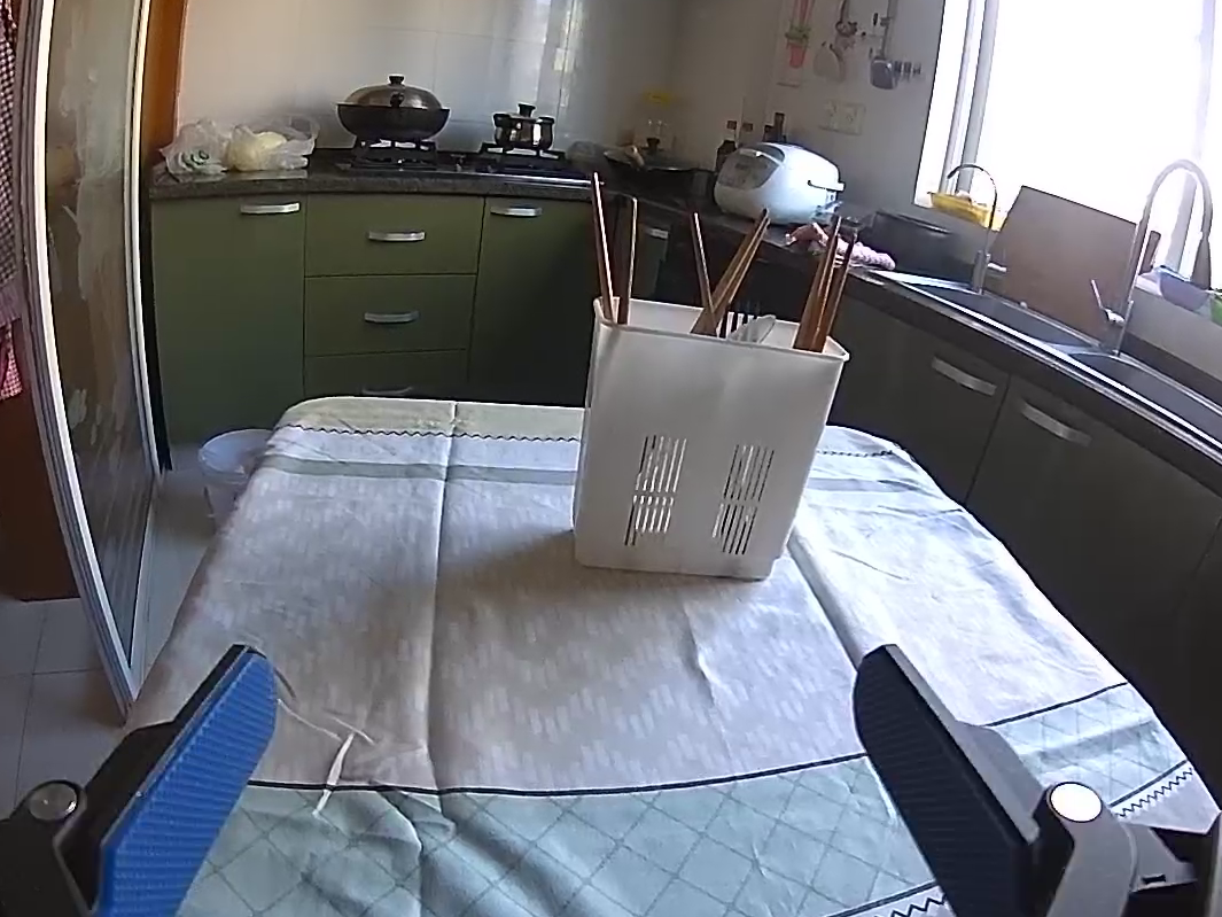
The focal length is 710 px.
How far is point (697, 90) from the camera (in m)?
2.24
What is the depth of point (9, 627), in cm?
112.9
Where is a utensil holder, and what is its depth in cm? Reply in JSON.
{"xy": [699, 435], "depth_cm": 39.4}
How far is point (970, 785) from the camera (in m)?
0.07
